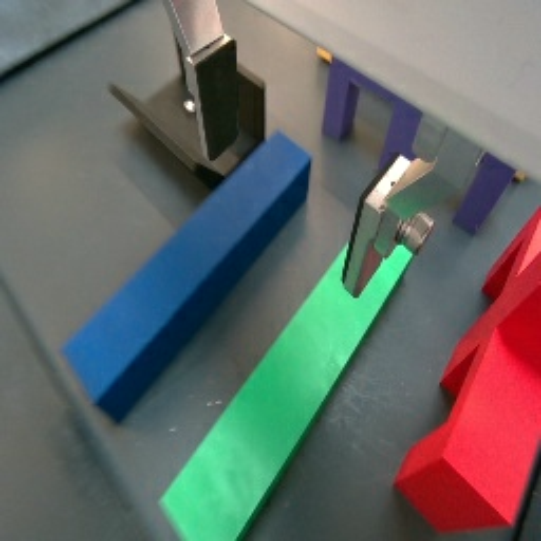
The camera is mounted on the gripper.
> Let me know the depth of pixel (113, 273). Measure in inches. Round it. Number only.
10
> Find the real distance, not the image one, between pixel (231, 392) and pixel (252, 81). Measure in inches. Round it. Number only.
8
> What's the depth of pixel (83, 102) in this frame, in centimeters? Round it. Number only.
35
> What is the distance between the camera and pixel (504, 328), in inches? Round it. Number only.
7
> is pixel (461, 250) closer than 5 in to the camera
nope
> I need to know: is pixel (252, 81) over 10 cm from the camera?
yep
